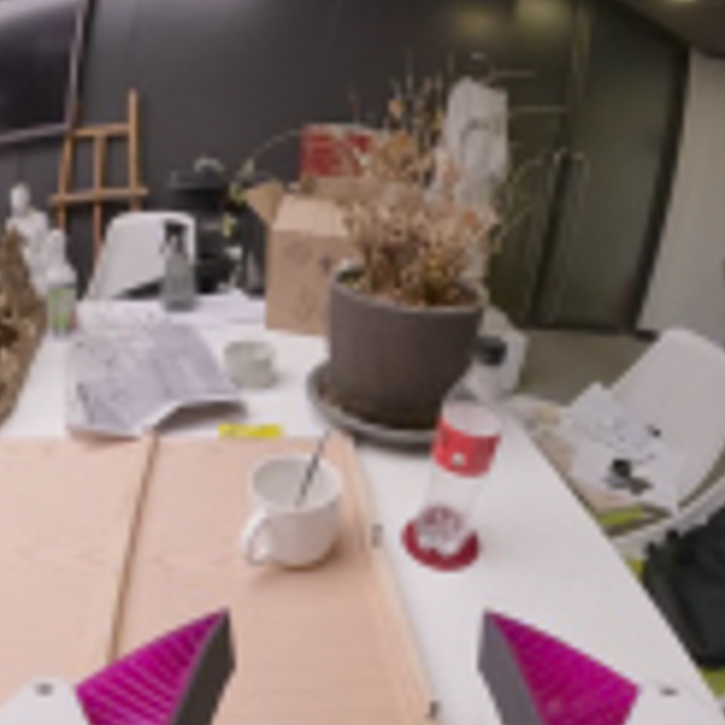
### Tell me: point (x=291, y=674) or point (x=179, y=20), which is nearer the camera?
point (x=291, y=674)

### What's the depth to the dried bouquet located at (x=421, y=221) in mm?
722

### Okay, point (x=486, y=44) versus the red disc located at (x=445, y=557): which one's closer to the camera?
red disc located at (x=445, y=557)

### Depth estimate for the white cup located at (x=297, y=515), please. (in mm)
447

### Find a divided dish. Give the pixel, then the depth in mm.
divided dish not visible

